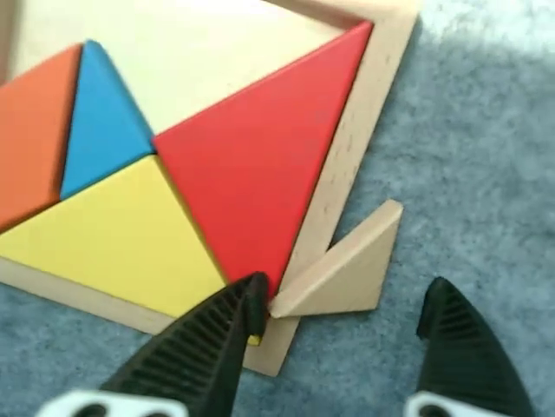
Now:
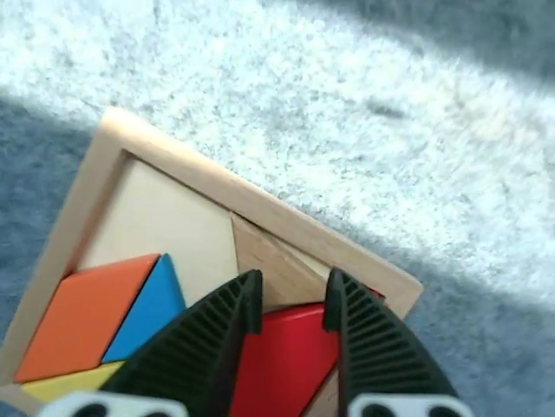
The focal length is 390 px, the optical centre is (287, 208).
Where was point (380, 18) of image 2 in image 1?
out of view
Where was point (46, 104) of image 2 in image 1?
out of view
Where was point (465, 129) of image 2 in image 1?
out of view
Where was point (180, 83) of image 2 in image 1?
out of view
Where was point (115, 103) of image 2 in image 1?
out of view
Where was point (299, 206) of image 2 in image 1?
out of view
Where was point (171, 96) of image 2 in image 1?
out of view
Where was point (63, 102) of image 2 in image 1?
out of view
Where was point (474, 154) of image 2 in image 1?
out of view
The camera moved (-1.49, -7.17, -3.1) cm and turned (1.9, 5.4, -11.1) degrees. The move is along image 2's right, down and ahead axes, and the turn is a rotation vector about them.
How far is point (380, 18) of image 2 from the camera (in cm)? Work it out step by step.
In image 1: out of view, so can't triangulate
Depth ≈ 12.5 cm
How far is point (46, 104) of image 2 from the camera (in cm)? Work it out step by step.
In image 1: out of view, so can't triangulate
Depth ≈ 13.6 cm
